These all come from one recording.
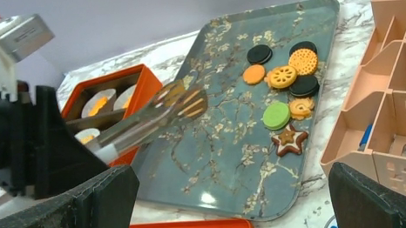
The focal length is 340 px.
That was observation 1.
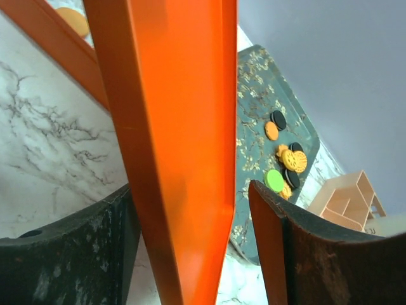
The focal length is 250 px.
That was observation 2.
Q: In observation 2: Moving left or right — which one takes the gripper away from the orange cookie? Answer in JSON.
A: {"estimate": "left"}
